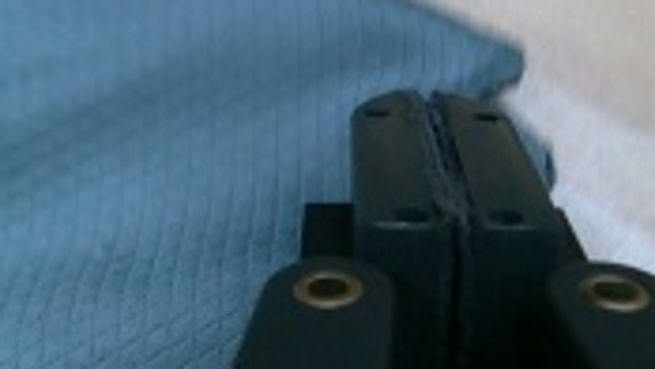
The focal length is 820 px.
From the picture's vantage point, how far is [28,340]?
99mm

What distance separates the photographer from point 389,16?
11.9cm

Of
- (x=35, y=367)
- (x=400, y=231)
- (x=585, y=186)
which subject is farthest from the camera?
(x=585, y=186)

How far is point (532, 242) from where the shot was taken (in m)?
0.078

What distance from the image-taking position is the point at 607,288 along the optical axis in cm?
7.4

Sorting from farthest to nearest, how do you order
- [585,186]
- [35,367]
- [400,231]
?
[585,186] > [35,367] > [400,231]

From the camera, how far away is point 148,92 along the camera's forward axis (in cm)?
11.0

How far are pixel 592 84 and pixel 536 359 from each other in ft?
0.228

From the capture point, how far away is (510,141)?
0.311 feet

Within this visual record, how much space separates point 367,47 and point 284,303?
0.054 meters

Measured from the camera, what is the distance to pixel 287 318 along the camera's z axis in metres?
0.069

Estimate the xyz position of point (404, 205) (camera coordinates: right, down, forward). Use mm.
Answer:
(8, 2, 80)

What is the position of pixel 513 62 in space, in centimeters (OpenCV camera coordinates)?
(3.1, -2.0, 13.3)

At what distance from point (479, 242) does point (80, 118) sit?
58 mm

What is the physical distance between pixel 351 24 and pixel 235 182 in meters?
0.029

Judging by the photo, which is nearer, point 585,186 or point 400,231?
point 400,231

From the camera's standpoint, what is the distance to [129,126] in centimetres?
10.9

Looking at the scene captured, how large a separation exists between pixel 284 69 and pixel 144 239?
0.030m

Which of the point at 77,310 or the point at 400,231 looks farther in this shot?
the point at 77,310

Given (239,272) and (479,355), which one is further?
(239,272)

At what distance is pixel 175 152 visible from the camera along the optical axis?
0.356ft

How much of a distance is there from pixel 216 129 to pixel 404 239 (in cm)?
4.1

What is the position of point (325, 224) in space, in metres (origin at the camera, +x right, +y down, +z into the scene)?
(0.000, 0.004, 0.087)
